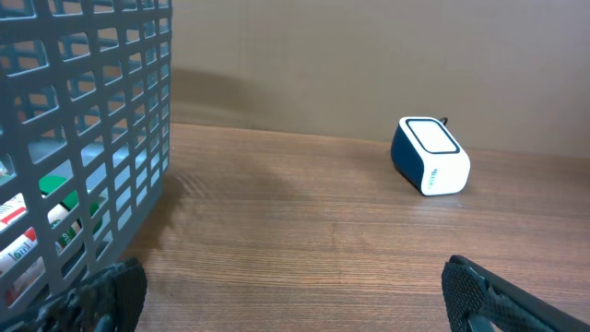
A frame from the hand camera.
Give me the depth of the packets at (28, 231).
15.7 centimeters

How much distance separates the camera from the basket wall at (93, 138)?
19.5 centimeters

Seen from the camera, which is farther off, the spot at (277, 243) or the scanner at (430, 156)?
the scanner at (430, 156)

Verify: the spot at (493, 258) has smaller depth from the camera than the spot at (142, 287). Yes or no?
no

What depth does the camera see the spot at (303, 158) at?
53.8 centimeters

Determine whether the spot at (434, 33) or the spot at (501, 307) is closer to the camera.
the spot at (501, 307)

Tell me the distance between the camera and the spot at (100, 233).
22.7 centimeters

